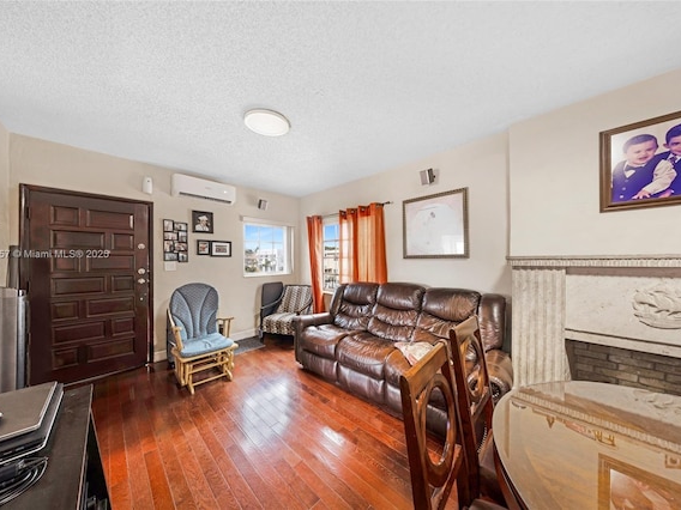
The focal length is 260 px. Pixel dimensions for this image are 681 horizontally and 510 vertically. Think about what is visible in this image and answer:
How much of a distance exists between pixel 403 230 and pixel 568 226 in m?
1.64

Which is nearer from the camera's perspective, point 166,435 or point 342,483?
point 342,483

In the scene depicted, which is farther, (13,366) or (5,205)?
(5,205)

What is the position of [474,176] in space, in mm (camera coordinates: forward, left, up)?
(2731, -1410, 830)

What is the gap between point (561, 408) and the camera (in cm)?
112

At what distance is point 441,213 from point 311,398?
240 centimetres

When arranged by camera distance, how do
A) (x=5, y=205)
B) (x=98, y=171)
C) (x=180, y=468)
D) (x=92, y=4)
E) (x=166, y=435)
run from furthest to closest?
1. (x=98, y=171)
2. (x=5, y=205)
3. (x=166, y=435)
4. (x=180, y=468)
5. (x=92, y=4)

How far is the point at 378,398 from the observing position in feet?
7.12

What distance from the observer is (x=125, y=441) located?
1.81 m

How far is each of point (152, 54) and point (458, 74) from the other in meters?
1.89

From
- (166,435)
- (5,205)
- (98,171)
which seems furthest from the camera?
(98,171)

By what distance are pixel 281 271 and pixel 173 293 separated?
6.18ft

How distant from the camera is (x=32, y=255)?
2452 millimetres

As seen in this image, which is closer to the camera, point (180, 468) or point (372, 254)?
point (180, 468)

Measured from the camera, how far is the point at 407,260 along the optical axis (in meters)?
3.34

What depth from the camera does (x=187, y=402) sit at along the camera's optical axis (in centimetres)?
230

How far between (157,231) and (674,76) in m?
4.78

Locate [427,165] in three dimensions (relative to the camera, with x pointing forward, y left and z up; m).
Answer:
(3.11, -1.04, 1.08)

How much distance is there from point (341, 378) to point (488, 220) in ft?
7.11

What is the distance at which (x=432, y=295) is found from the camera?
2.76 meters

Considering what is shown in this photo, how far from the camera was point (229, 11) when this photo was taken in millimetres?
1244

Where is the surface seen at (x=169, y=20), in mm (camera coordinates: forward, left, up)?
(1286, 858, 1175)

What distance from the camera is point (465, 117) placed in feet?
7.37
